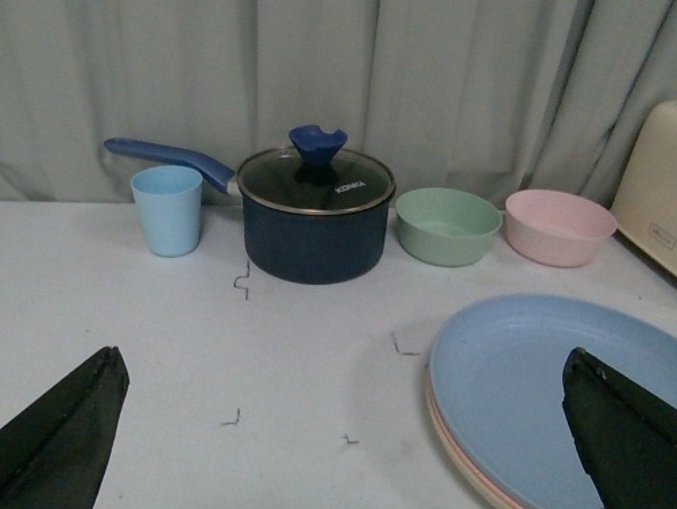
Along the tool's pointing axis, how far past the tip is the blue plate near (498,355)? around 26.5 cm
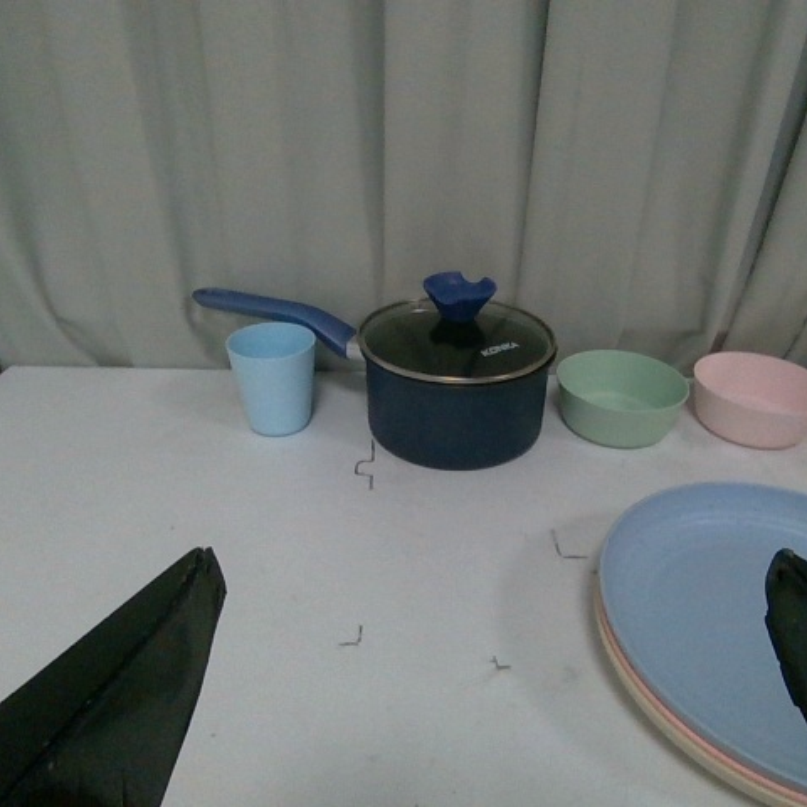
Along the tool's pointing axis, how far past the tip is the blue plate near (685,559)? around 26.5 cm
